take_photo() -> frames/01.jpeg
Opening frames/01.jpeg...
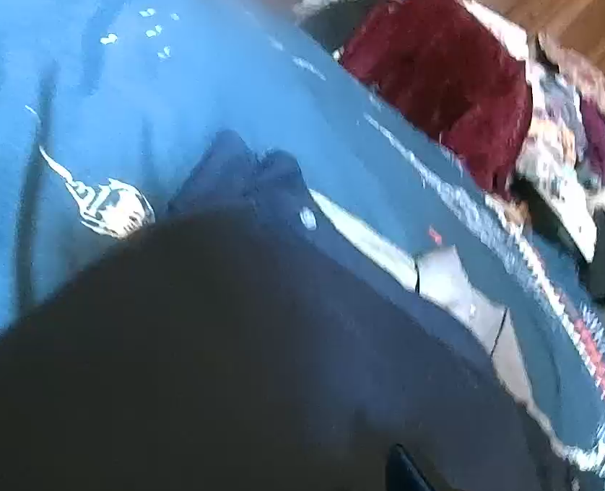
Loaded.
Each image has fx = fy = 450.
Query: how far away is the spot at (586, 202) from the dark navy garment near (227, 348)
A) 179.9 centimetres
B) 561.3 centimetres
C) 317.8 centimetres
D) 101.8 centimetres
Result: A
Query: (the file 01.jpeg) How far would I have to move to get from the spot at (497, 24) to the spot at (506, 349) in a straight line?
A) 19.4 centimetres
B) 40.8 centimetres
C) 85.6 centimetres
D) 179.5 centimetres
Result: D
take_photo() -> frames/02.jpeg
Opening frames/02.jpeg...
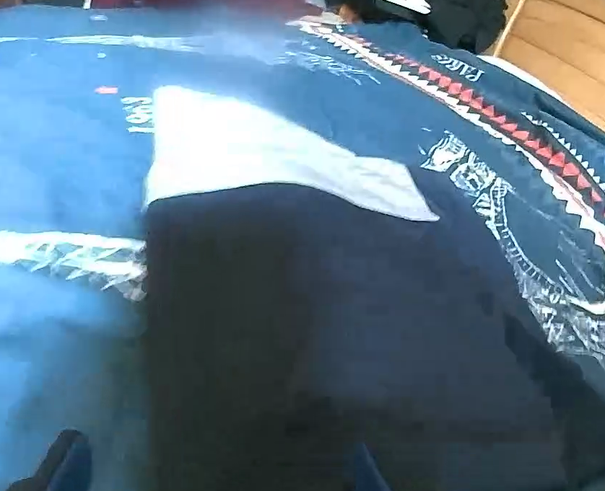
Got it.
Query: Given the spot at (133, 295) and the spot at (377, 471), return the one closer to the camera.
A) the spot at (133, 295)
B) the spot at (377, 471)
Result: B
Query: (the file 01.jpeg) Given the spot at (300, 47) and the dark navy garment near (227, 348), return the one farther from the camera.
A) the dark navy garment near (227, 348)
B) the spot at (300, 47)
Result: B
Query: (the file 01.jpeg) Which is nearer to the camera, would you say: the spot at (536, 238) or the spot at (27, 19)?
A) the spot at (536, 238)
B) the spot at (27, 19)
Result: B
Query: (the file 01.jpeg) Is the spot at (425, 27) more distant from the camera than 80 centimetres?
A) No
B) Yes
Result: B
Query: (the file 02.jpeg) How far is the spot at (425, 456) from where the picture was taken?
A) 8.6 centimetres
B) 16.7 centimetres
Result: B
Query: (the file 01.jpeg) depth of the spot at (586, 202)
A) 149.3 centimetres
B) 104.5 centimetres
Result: A
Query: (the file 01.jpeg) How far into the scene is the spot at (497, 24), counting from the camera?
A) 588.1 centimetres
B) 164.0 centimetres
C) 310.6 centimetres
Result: B
